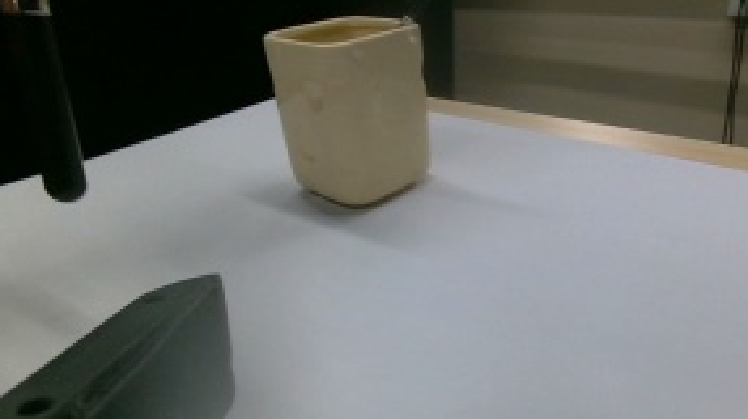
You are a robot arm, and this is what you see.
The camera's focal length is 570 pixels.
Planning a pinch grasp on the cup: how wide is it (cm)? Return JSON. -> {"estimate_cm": 10}
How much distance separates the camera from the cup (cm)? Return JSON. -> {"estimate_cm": 33}
